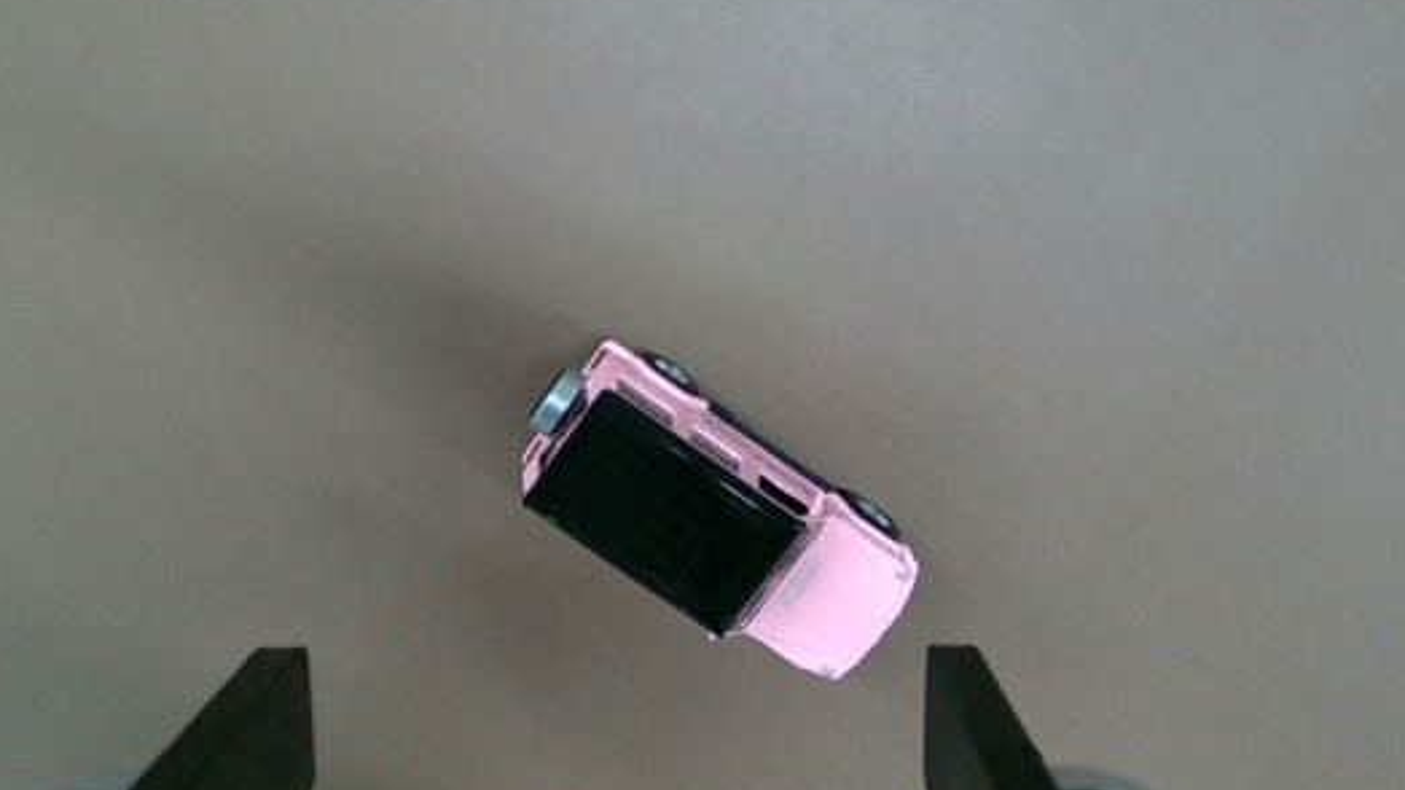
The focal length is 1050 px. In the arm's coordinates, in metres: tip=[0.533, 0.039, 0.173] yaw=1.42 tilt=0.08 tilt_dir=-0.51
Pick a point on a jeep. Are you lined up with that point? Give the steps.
Jeep: pixel (721, 509)
Where the gripper would land: (661, 418)
Error right in the picture ≈ 0.017 m
Error up in the picture ≈ -0.026 m
Picture right, in the arm's axes = (cos(yaw), sin(yaw)) = (cos(1.42), sin(1.42)) = (0.150, 0.989)
Picture up, in the arm's axes = (-sin(yaw), cos(yaw)) = (-0.989, 0.150)
Move = error right * picture right + error up * picture up = 0.017 * (0.150, 0.989) + (-0.026) * (-0.989, 0.150) = (0.028, 0.013) m
Goal = tip + move = (0.533, 0.039) + (0.028, 0.013) = (0.561, 0.052) m
Distance to move = sqrt(0.028^2 + 0.013^2) = 0.031 m
Lined up (within 0.02 m)? 0.031 >= 0.02, so no
